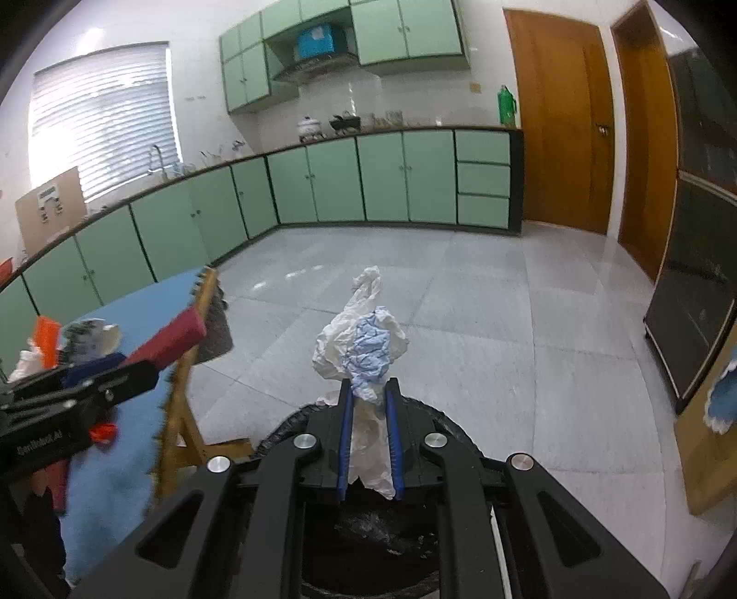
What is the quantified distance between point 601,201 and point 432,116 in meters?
1.681

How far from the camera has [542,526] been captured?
0.040m

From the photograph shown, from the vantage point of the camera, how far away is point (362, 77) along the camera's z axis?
1.952 metres

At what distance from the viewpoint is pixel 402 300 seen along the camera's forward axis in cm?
127.5

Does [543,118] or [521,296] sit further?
[543,118]

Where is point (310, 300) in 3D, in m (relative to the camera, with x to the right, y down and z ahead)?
(-0.295, -0.062, 1.378)

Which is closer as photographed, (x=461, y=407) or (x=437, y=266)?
(x=461, y=407)

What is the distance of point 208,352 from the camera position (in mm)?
544

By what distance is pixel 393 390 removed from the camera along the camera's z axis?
11.0cm

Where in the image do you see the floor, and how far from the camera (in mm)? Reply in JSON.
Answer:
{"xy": [460, 300], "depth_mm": 1223}

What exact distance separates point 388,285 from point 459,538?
138.4 cm

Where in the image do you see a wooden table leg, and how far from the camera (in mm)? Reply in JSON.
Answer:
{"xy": [180, 406], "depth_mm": 226}

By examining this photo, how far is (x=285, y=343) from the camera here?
111.0 centimetres

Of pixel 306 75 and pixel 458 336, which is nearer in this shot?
pixel 458 336

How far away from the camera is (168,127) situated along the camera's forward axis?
1646 millimetres

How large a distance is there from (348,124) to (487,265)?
64.32 inches

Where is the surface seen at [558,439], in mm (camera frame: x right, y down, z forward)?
(518, 348, 594)

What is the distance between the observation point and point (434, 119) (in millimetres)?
1985

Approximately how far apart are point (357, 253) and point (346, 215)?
2.063 feet
